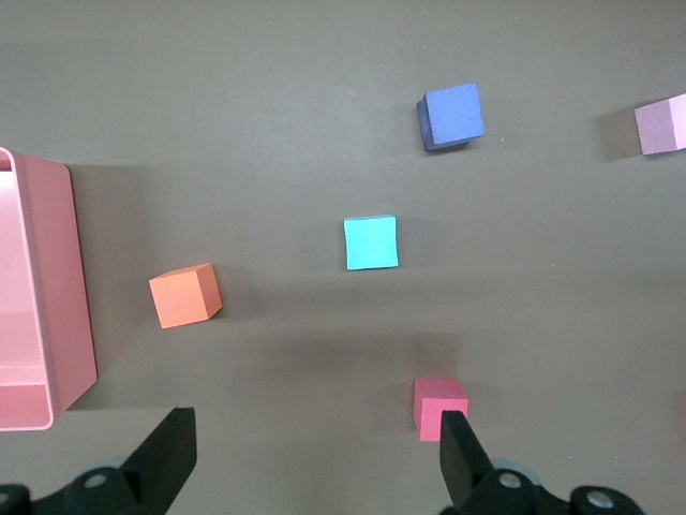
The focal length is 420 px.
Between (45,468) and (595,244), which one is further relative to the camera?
(45,468)

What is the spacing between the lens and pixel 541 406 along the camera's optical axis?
58.3cm

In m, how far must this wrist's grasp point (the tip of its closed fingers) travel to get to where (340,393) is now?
0.433

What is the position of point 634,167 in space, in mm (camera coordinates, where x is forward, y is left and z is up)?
(533, -372, 122)

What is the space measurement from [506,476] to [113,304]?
0.580 metres

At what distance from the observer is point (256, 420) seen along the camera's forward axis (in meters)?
0.586

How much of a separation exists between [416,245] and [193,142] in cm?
31.6

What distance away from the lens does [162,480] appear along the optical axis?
0.123 meters

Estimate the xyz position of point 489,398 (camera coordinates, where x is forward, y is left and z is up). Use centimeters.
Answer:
(58.1, -20.1, -19.1)

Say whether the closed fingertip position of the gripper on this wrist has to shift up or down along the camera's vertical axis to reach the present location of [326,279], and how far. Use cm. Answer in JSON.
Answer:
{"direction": "up", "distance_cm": 3.9}

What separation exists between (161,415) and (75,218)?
294mm

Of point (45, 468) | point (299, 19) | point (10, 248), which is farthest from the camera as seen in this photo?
point (45, 468)

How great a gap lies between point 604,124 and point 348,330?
423mm

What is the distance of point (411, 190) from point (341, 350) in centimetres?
23.4

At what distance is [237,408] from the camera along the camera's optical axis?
1.915 ft

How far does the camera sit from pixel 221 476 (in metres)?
0.600

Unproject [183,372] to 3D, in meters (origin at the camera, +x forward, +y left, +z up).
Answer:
(0.576, 0.226, -0.154)

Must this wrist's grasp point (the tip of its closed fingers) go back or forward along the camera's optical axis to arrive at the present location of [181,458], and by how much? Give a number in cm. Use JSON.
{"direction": "back", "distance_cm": 2.6}

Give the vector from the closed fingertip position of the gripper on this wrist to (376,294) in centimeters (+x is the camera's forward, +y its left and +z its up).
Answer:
(39.4, -5.1, 1.9)

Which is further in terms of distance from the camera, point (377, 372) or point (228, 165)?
point (377, 372)

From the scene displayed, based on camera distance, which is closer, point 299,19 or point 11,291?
point 299,19

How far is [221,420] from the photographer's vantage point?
1.924 feet

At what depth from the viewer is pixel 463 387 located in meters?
0.578

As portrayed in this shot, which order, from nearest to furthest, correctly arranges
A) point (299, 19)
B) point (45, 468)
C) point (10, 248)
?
point (299, 19) < point (10, 248) < point (45, 468)

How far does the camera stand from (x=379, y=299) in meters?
0.560

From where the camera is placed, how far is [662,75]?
51.6 centimetres

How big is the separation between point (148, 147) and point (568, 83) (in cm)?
53.9
